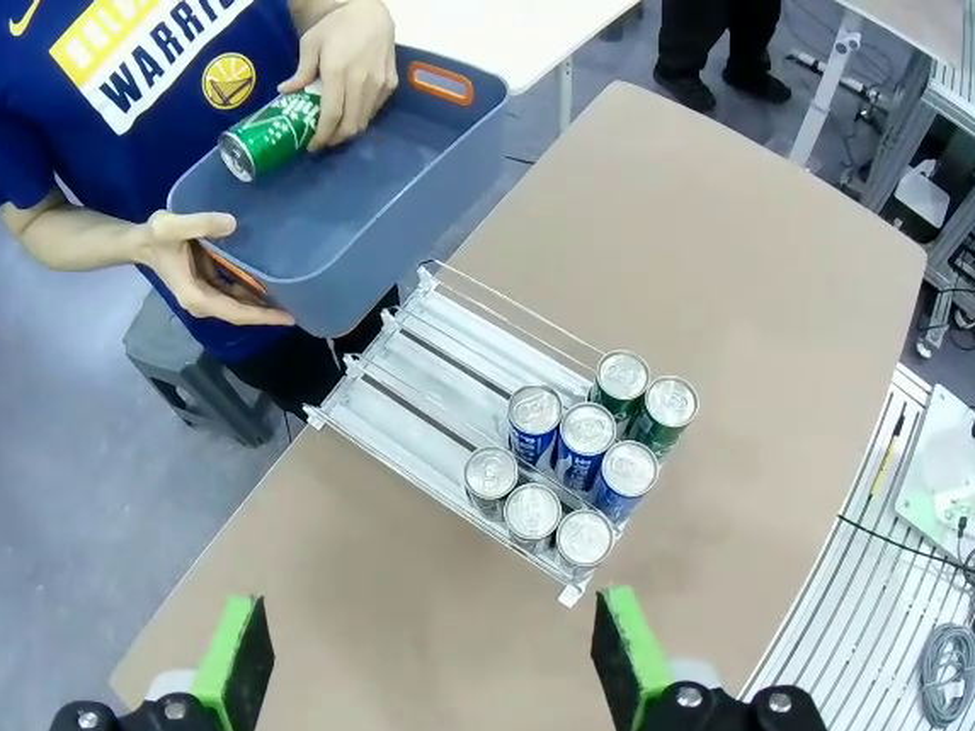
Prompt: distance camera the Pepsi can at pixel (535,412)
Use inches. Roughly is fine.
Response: ~22 in.

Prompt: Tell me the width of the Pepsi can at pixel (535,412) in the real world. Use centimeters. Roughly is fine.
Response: ~5 cm.

